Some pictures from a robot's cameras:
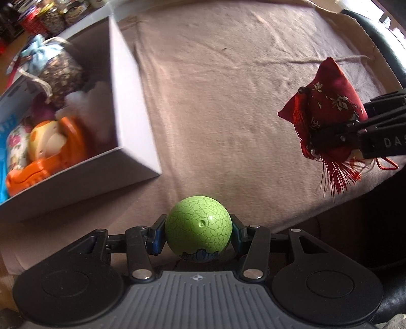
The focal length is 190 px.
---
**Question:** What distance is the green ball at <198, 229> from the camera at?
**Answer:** 10.2cm

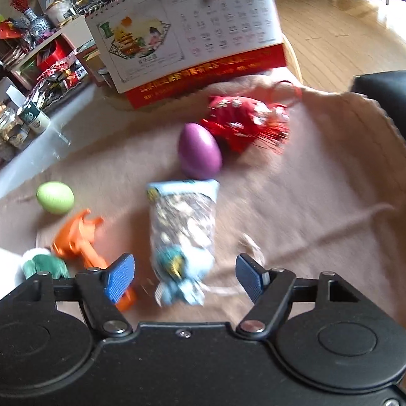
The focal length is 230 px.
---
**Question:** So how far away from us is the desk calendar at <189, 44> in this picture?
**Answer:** 22.6cm

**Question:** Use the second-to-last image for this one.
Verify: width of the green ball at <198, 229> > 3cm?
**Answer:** Yes

